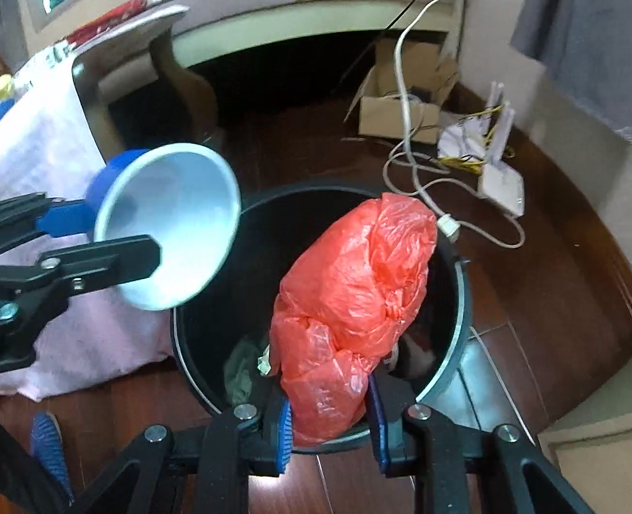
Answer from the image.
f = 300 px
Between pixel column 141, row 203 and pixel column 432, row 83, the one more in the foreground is pixel column 141, row 203.
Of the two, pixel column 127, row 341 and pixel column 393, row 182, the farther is pixel column 393, row 182.
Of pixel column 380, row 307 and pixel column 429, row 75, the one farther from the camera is pixel column 429, row 75.
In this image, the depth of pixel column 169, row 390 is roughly 42.5 centimeters.
